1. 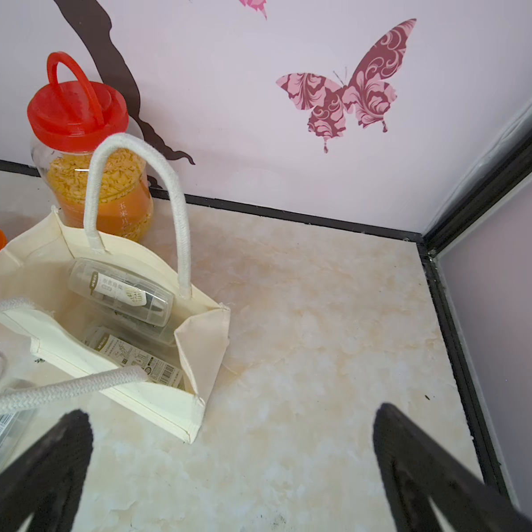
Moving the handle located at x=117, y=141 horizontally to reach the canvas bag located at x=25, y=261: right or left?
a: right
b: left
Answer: b
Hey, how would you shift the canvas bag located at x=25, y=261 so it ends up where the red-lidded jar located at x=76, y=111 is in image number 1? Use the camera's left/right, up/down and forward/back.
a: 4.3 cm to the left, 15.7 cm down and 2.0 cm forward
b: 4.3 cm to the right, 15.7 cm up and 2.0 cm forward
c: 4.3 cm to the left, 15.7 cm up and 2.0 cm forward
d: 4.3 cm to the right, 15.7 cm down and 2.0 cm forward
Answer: b
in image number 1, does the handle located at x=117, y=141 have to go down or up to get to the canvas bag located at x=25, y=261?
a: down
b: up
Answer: a
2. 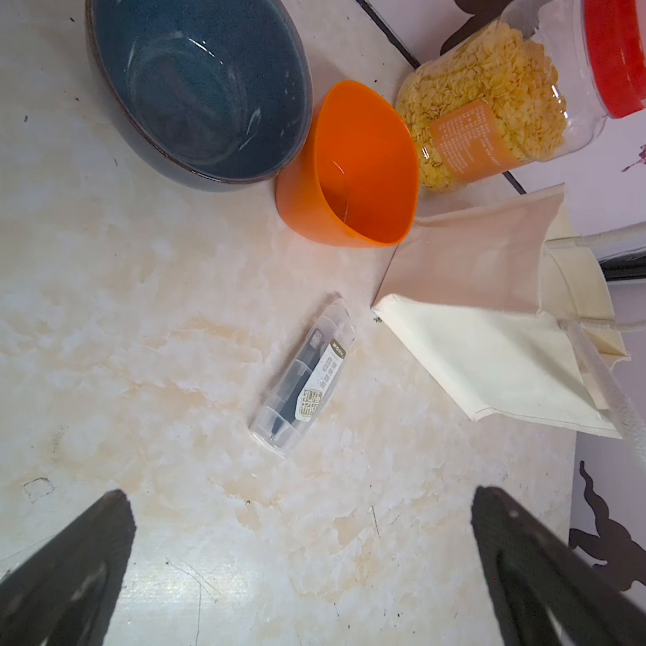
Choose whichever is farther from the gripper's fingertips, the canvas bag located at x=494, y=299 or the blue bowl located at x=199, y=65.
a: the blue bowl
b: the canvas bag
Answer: a
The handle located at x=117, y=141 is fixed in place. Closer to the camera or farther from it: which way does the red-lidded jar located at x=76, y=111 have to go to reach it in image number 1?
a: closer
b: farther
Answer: a
